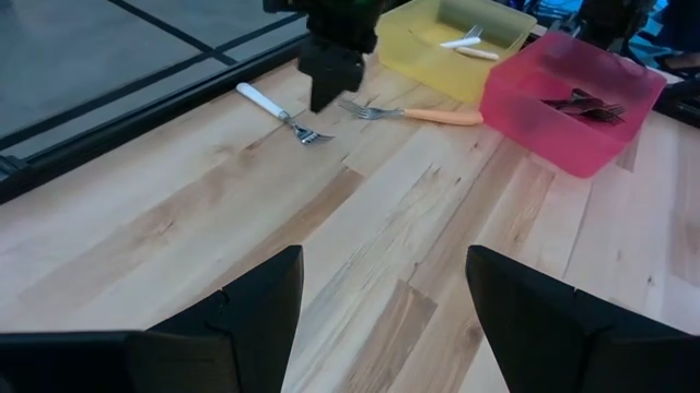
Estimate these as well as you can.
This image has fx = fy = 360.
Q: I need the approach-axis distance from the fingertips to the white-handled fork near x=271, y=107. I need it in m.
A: 0.361 m.
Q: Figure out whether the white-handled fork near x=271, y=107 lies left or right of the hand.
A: Left.
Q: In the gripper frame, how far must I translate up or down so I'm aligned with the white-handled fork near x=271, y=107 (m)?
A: Up 0.013 m.
